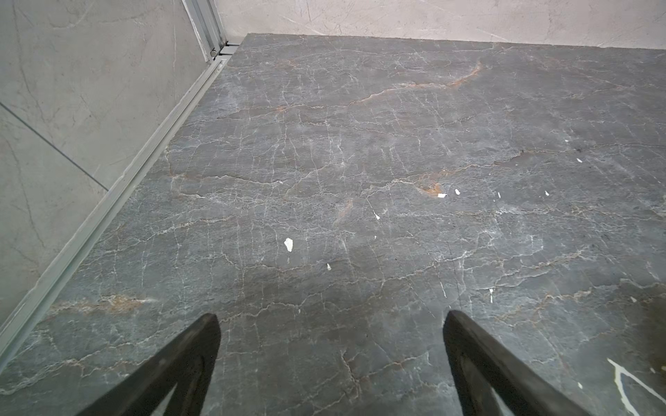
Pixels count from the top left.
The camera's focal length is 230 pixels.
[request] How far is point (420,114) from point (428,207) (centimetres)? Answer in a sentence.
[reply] Point (428,207) lies at a distance from point (420,114) of about 11.4cm.
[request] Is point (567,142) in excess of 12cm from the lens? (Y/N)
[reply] Y.
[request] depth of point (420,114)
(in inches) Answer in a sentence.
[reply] Point (420,114) has a depth from the camera of 10.0in.
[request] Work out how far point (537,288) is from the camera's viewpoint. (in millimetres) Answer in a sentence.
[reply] Point (537,288) is at a depth of 153mm.
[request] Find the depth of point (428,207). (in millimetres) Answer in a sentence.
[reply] Along the camera's viewing axis, point (428,207) is 190mm out.
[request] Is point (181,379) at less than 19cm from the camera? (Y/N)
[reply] Y.
